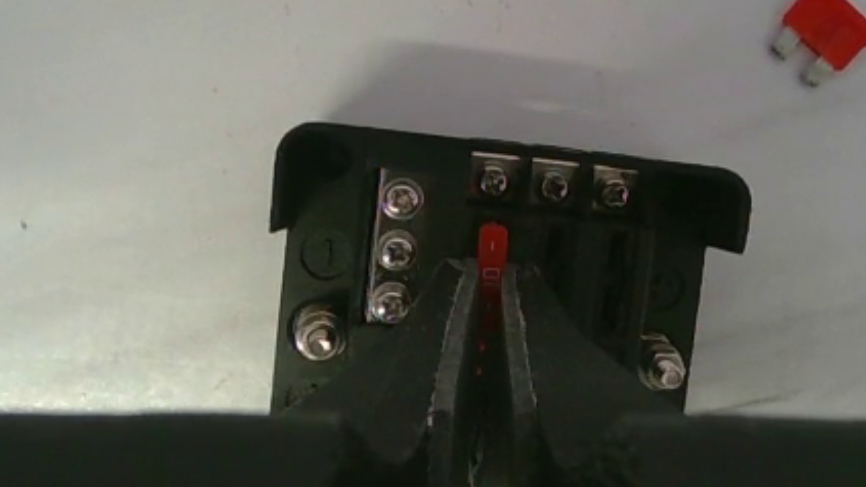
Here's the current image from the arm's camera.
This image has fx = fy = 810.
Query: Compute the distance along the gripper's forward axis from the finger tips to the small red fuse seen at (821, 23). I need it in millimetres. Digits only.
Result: 62
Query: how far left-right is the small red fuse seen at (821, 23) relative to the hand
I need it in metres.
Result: 0.078 to the right
